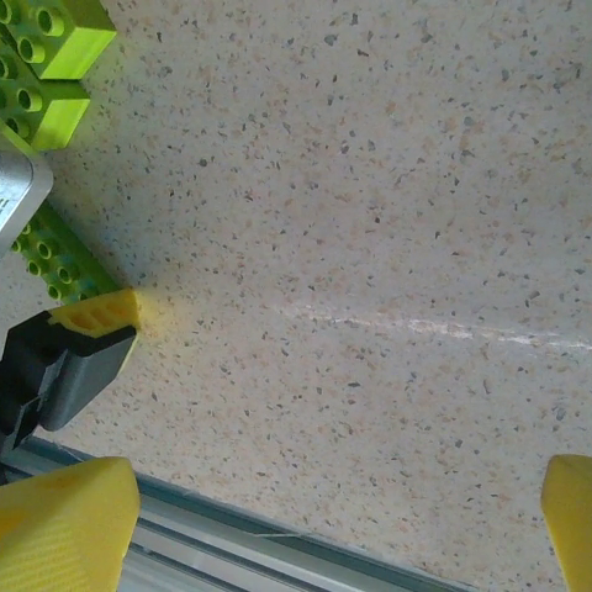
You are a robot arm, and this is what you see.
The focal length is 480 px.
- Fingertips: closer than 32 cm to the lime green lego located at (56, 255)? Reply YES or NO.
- YES
